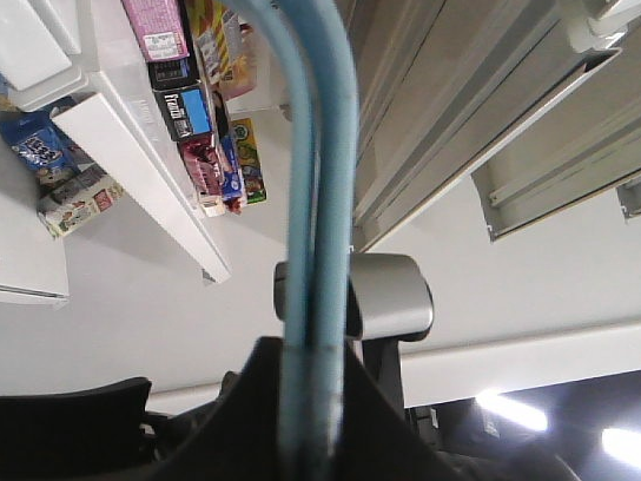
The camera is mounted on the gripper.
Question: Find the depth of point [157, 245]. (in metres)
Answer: 1.25 metres, roughly.

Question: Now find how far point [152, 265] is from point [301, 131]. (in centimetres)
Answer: Around 122 centimetres, point to point.

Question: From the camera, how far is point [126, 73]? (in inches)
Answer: Maybe 14 inches.

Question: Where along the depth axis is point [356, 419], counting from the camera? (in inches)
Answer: It's roughly 3 inches from the lens.

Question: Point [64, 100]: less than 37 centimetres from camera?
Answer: Yes

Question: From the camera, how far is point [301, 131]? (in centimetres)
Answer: It's 9 centimetres away.

